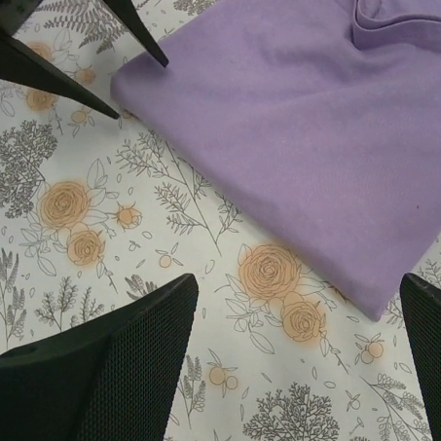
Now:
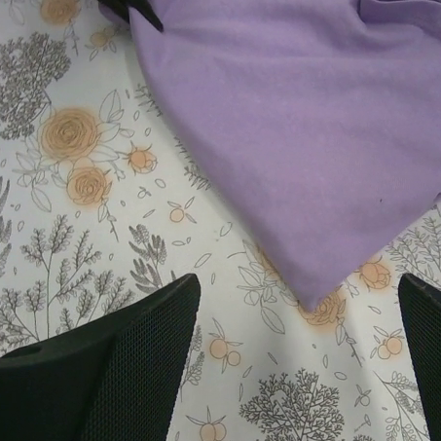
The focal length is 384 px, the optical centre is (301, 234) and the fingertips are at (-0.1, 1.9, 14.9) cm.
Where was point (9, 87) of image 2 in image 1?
[8, 172]
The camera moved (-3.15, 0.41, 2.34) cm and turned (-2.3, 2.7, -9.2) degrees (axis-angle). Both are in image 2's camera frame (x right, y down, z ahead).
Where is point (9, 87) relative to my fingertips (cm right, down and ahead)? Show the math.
Match in image 1: (8, 172)
Lens distortion: small
Corrected for the turn = (8, 172) rotated by (2.3, -2.7, 9.2) degrees = (-9, 104)
Disparity in x = -9 - 9 = -18 px
Pixels from centre = -9 - 301 = -310 px
Depth = (focal length · move right - pixels from centre · move ahead) / disparity = (384 · (-3.15) - (-310) · 2.34) / (-18) = (-1209.6 - (-725.4)) / (-18) = -484.2 / (-18) = 26.9 cm
Right of the camera ≈ -20.8 cm
Down from the camera ≈ -10.4 cm
Offset = (right, down, depth) - fingertips = (-20.8, -10.4, 26.9) - (-0.1, 1.9, 14.9) = (-20.7, -12.3, 12.0) cm
Is that point where the fingertips would close? no
